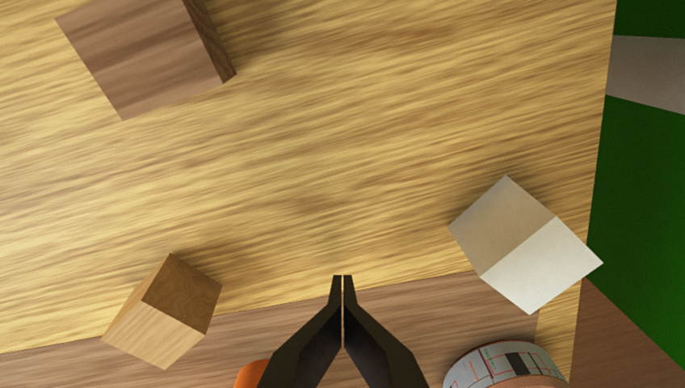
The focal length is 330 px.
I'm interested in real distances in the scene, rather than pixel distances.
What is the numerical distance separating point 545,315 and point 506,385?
0.058 m

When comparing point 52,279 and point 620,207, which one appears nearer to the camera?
point 52,279

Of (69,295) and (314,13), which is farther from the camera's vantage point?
(69,295)

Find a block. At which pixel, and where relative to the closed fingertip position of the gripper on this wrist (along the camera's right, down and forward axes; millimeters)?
(148, 51), offset (-68, -104, -61)

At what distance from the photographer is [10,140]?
0.495 feet

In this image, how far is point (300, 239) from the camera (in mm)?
189

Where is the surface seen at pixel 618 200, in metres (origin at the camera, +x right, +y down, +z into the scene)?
(0.457, 0.011, 0.546)

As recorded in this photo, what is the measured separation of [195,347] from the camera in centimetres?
22.3

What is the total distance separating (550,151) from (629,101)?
17.42 inches

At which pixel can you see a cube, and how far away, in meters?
(521, 246), 0.148 meters

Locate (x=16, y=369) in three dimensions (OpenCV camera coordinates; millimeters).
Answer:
(-216, 116, 219)

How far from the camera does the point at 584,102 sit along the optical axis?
0.163 meters

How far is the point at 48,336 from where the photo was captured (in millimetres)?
208

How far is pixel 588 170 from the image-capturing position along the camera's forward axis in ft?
0.598

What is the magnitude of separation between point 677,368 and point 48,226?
2.781m

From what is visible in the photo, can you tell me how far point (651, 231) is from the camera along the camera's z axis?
497 mm

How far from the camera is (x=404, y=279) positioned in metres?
0.209

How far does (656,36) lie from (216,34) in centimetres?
54.2

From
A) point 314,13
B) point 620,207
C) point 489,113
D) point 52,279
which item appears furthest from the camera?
point 620,207
